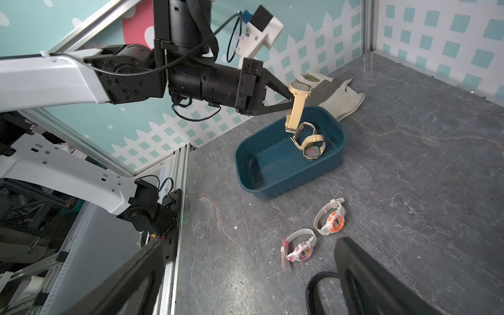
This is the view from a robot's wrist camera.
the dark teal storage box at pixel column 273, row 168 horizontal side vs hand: Right
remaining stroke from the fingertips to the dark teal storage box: 330 millimetres
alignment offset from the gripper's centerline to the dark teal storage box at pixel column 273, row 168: Right by 63 millimetres, then down by 152 millimetres
